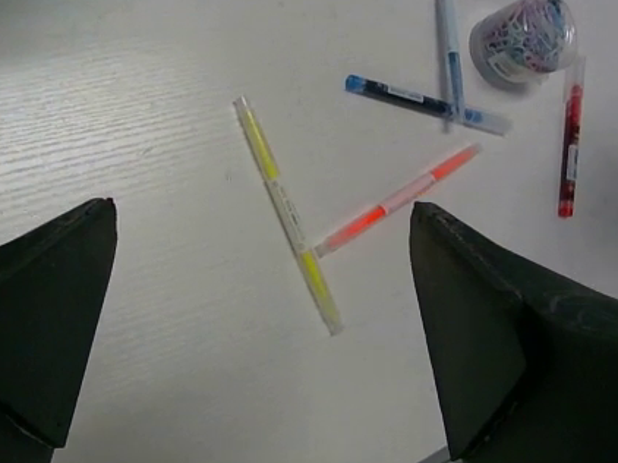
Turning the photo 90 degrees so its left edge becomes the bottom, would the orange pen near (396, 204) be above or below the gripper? Above
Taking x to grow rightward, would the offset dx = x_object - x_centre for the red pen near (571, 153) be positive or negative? Positive
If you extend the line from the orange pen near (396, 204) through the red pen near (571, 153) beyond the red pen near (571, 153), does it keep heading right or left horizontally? Right
